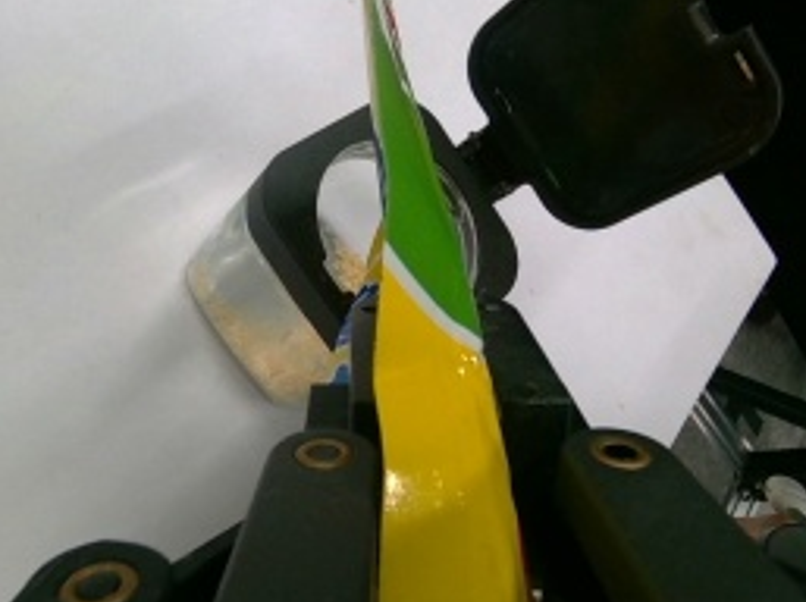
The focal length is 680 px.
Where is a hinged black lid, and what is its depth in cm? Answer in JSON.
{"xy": [631, 98], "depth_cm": 19.0}
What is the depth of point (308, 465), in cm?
7.7
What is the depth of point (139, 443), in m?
0.233
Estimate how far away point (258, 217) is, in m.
0.187
